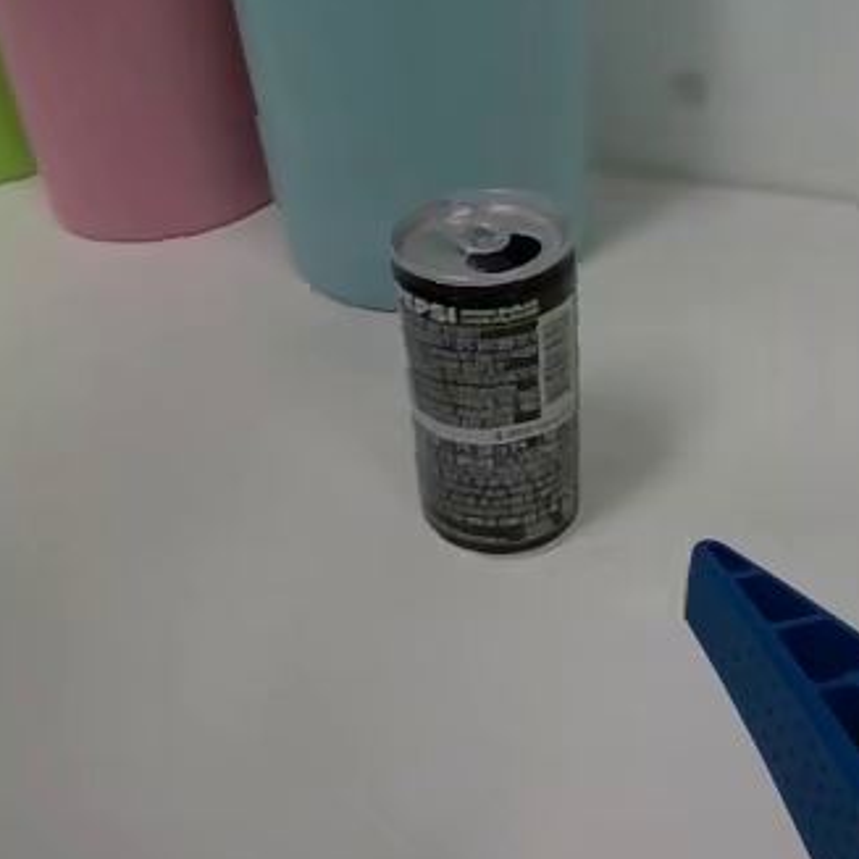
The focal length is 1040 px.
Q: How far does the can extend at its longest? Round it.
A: 11 cm
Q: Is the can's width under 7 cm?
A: Yes
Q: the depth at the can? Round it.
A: 29 cm
